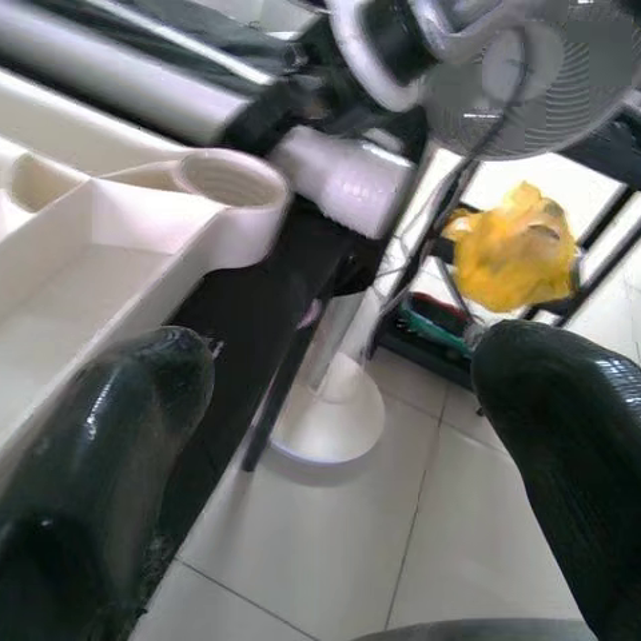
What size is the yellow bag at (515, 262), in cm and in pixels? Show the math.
Physical size ≈ 20.5 cm
Endpoints: (500, 204), (526, 303)
Size in pixels = √((526 - 500)² + (303 - 204)²) = 102 px
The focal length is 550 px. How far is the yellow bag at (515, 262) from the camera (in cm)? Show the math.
Depth = focal length · physical size / size in pixels = 550 · 20.5 / 102 = 110.5 cm
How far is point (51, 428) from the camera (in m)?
0.066
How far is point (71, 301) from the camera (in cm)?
20.5
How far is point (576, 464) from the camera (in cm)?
7.2
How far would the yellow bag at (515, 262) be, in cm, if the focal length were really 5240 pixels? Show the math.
Depth = focal length · physical size / size in pixels = 5240 · 20.5 / 102 = 1053.1 cm
